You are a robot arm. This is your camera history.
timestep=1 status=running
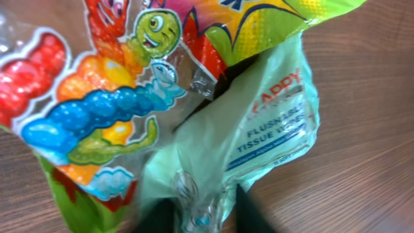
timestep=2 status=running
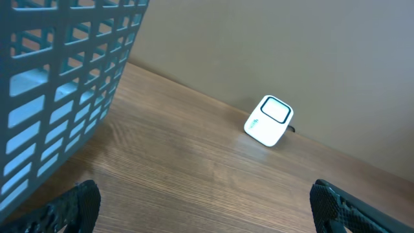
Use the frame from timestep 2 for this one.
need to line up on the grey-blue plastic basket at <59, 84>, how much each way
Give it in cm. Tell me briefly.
Roughly 10 centimeters left and 3 centimeters up.
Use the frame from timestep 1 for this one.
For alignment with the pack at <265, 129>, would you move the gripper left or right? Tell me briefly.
I'd say right.
